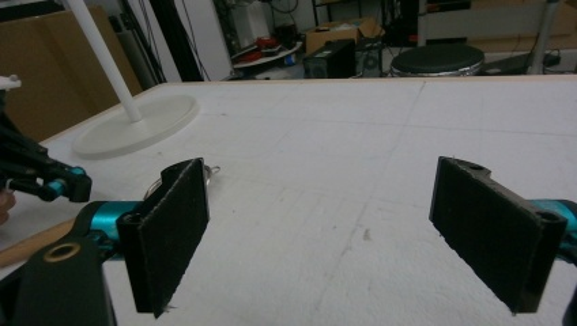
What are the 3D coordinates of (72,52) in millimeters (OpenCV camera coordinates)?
(-1306, -671, 1778)

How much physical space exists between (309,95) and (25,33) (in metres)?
1.949

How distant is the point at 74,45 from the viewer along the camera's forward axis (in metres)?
1.776

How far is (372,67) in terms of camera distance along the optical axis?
1799 millimetres

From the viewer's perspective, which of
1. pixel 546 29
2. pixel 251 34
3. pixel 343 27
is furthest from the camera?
pixel 251 34

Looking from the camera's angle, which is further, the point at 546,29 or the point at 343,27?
the point at 343,27

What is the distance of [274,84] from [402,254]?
0.419m

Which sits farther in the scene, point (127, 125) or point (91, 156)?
point (127, 125)

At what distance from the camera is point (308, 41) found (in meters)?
2.811

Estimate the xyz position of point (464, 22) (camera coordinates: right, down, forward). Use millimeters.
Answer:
(1010, -805, 1681)

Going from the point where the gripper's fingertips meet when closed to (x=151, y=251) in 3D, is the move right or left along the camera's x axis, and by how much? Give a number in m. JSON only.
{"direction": "left", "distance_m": 0.040}

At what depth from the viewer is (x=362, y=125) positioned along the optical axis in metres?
0.345

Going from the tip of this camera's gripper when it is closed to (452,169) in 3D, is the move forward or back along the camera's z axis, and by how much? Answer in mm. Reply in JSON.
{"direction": "back", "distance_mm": 22}

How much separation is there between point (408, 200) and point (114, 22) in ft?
8.129

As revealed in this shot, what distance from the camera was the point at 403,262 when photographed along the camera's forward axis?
0.613 ft

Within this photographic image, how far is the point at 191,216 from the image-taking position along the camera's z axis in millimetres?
87

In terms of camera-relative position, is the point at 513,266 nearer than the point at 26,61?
Yes

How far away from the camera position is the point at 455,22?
5.587 ft

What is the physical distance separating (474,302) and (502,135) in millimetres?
184

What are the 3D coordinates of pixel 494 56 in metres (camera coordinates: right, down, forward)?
(1.329, -0.686, 1.890)

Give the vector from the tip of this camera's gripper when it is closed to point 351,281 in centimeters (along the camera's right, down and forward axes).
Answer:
(3.1, 6.8, 7.2)

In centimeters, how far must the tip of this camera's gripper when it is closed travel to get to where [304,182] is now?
16.6

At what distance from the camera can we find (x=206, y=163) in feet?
1.151

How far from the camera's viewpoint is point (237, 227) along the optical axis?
24.7 cm

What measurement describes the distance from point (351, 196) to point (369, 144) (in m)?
0.083

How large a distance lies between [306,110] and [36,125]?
197.0 centimetres

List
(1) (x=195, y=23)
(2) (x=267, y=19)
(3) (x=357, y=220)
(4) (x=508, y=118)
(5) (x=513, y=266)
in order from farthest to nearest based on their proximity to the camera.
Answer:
1. (2) (x=267, y=19)
2. (1) (x=195, y=23)
3. (4) (x=508, y=118)
4. (3) (x=357, y=220)
5. (5) (x=513, y=266)
